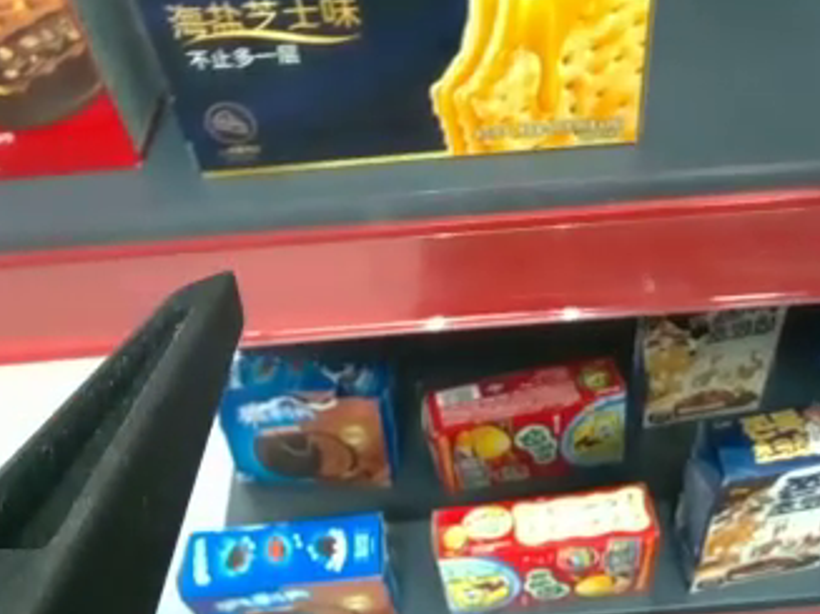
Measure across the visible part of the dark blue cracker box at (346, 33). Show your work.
Actual size ≈ 15.6 cm
Edge pixels: (149, 33), (645, 33)
Apparent size = 645 − 149 = 496 px
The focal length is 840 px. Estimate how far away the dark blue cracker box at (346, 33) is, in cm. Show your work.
Distance = focal length × actual size ÷ apparent size = 840 × 15.6 ÷ 496 = 26.4 cm
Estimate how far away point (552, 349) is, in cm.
66.7
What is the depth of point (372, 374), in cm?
64.9
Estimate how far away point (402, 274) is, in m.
0.295
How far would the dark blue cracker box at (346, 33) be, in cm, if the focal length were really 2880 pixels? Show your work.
Distance = focal length × actual size ÷ apparent size = 2880 × 15.6 ÷ 496 = 90.6 cm
